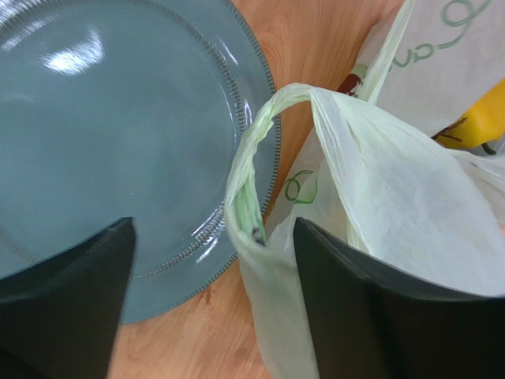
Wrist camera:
- Compared with the jaws, is the plate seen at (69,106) on the left or the right?
- Left
- Compared with the jaws, is the bag seen at (410,197) on the left or the right?
- Right
- If the hand keeps moving straight where it points, how far until the fingertips are level with the bag seen at (410,197)? Answer in cm. No need to be exact.
- 3 cm
- Compute the distance along the gripper's forward axis from the finger tips to the plate. Answer in cm. No need to be exact.
- 8 cm
